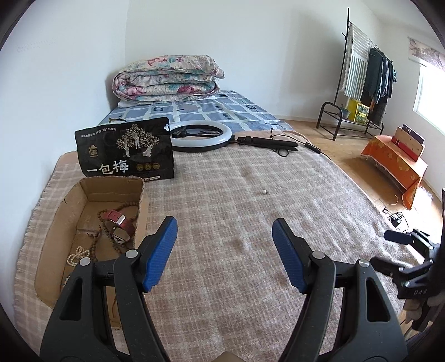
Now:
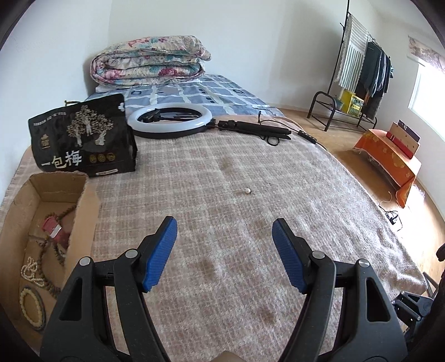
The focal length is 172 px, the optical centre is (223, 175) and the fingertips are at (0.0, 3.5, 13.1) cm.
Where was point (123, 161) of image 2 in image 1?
[165, 170]
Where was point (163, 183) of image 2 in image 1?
[199, 186]
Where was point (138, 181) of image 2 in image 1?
[178, 185]
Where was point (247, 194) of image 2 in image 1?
[264, 194]
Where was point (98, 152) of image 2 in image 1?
[145, 162]
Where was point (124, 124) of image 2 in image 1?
[168, 141]
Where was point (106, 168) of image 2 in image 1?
[150, 175]
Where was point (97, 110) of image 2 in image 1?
[145, 129]
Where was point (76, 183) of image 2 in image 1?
[130, 185]
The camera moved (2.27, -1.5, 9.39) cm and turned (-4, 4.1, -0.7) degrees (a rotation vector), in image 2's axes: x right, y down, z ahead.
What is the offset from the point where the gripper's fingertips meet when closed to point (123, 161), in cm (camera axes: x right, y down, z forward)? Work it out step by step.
In image 1: (165, 170)
Lens distortion: too large to triangulate
Estimated depth ~ 27.1 cm
Right of the camera ~ -18.0 cm
Down from the camera ~ -2.5 cm
Offset = (right, down, depth) - fingertips = (-18.0, -2.5, 27.1) - (0.0, 3.5, 13.1) = (-18.0, -6.0, 14.0) cm
Between the fingers? no
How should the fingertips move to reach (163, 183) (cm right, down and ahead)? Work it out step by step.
In image 1: (199, 186)
Lens distortion: too large to triangulate
Estimated depth ~ 28.4 cm
Right of the camera ~ -10.3 cm
Down from the camera ~ 1.3 cm
Offset = (right, down, depth) - fingertips = (-10.3, 1.3, 28.4) - (0.0, 3.5, 13.1) = (-10.3, -2.2, 15.3) cm
Between the fingers? no
